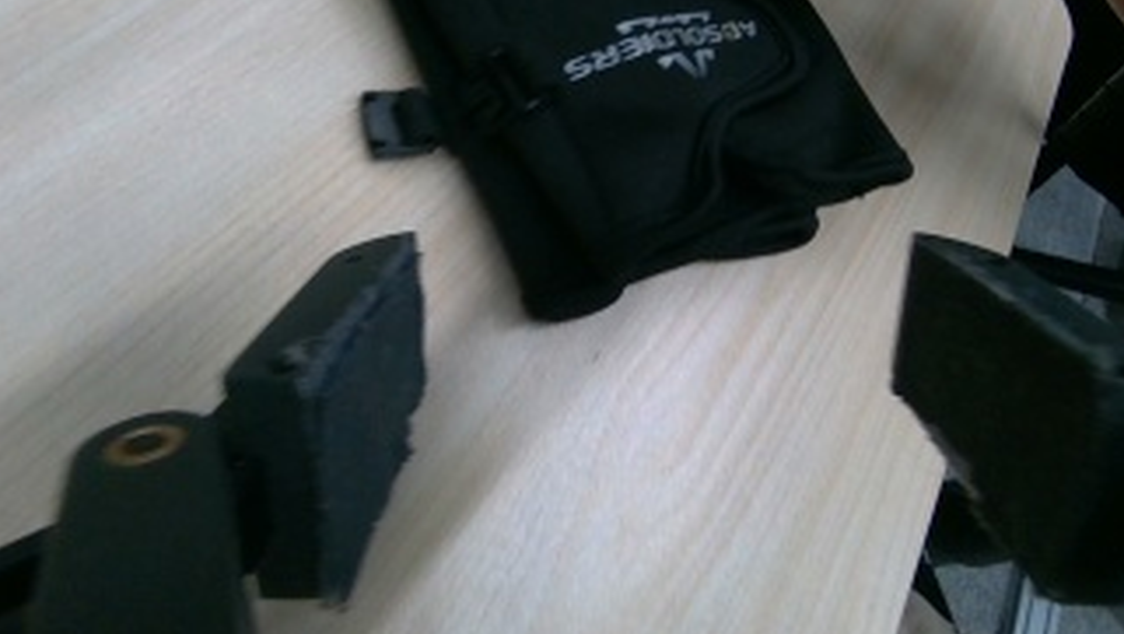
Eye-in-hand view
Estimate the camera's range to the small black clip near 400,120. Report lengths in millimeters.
148 mm
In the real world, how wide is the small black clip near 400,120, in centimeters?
1.3 cm
